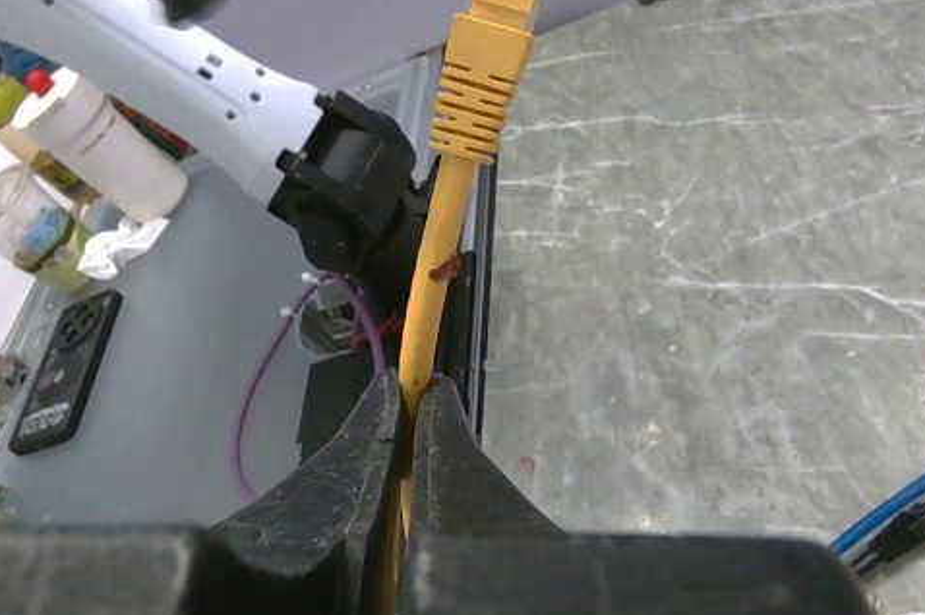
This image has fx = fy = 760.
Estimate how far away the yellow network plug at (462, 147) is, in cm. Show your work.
Actual size ≈ 1.0 cm
Edge pixels: (431, 138), (492, 157)
Size in the image = sqrt((492 - 431)^2 + (157 - 138)^2) = 64 px
Distance from the camera = focal length * actual size / size in the image = 760 * 1.0 / 64 = 11.9 cm
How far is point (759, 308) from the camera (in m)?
0.414
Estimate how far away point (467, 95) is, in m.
0.122
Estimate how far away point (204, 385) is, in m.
0.610
